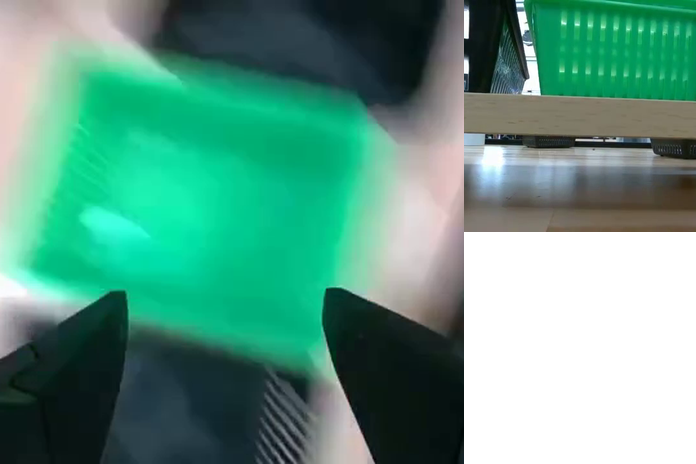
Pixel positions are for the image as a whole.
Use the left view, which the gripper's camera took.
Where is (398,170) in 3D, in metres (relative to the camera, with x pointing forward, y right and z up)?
(0.311, 0.117, 0.043)

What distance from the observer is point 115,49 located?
1.003 ft

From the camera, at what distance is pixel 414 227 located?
0.307 m

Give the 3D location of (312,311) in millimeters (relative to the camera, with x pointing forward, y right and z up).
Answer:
(197, 36, -37)

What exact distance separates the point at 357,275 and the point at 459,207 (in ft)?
0.284

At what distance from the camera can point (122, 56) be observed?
305mm

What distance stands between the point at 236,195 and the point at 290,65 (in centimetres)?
11.7

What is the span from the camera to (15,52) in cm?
30.0

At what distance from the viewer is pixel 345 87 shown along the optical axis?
0.307 metres

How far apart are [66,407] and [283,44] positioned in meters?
0.300

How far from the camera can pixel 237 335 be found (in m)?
0.180

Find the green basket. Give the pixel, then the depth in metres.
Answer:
(195, 207), 0.257 metres

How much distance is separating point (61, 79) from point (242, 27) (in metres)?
0.140

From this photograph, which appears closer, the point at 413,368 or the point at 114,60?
the point at 413,368

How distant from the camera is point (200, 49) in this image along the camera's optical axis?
0.306 metres

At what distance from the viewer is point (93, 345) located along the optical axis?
7.5 centimetres

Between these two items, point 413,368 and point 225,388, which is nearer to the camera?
point 413,368

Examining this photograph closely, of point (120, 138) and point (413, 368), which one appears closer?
point (413, 368)
